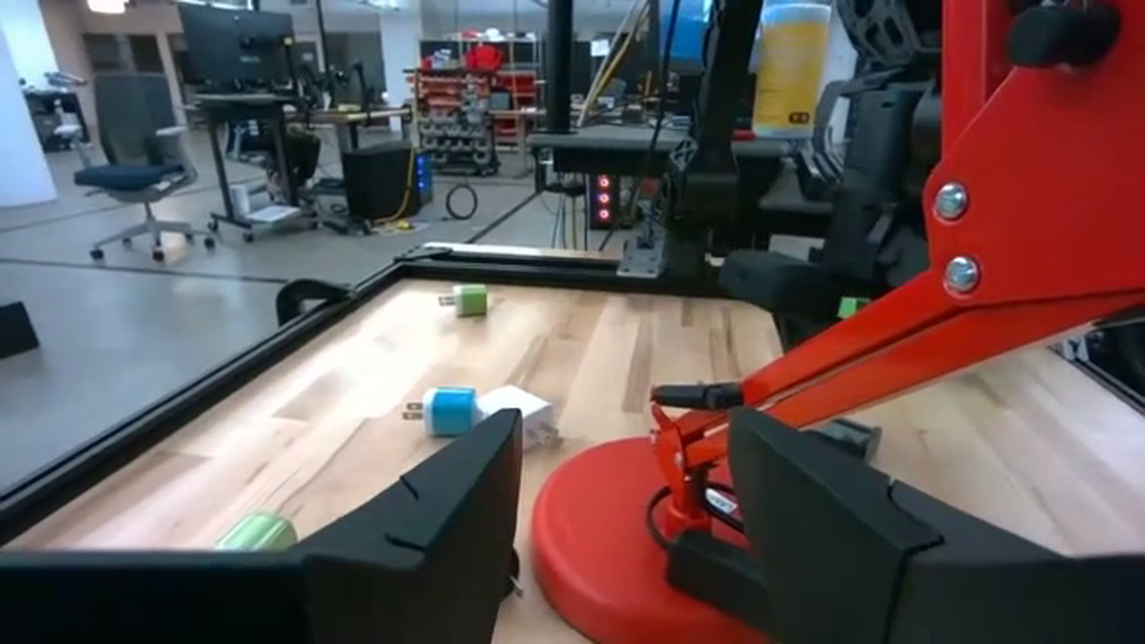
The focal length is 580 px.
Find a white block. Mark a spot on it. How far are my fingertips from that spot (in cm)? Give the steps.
Where the fingertips would meet: pixel (631, 429), depth ≈ 11.0 cm
White block: pixel (539, 421), depth ≈ 40.4 cm
Ahead = object depth - fingertip depth = 40.4 - 11.0 = 29.4 cm
Right of the fingertips ≈ -3.7 cm
Down from the fingertips ≈ 4.6 cm
Total distance = √(ahead² + right² + down²) = √(29.4² + (-3.7)² + 4.6²) = 30.0 cm
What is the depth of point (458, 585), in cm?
6.7
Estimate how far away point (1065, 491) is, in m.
0.362
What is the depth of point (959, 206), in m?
0.109
